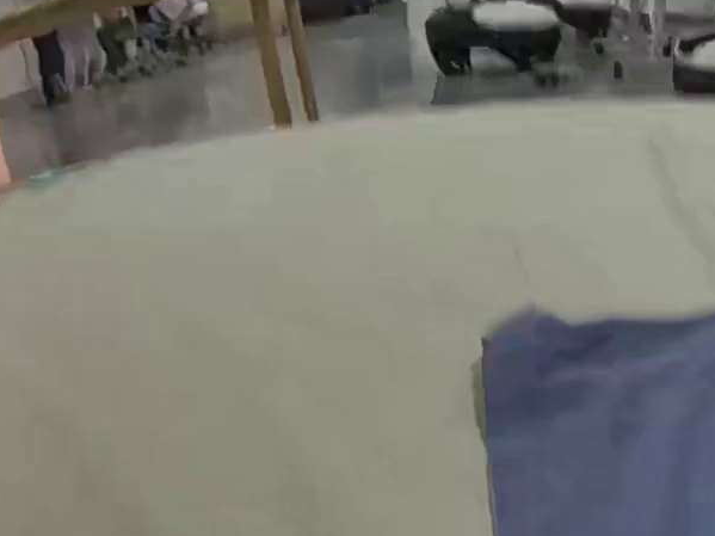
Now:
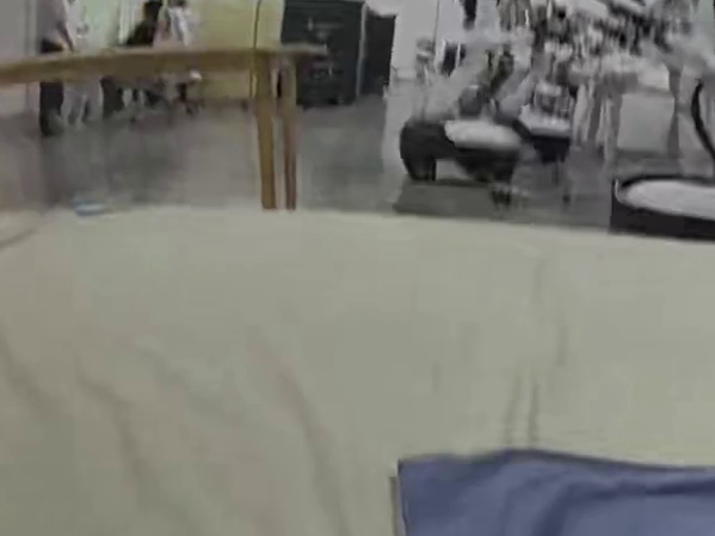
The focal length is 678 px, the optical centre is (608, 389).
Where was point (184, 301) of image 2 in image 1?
[125, 302]
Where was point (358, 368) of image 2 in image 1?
[401, 401]
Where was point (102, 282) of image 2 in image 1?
[24, 291]
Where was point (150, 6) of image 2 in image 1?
out of view
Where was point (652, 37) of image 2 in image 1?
out of view
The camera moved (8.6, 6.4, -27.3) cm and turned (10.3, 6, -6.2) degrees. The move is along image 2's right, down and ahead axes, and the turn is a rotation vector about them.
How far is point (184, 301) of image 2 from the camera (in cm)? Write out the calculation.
Same point in image 1: (125, 302)
Lens distortion: too large to triangulate
Depth ≈ 63.7 cm
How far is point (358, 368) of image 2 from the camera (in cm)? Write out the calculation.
Same point in image 1: (401, 401)
Lens distortion: too large to triangulate
Depth ≈ 55.7 cm
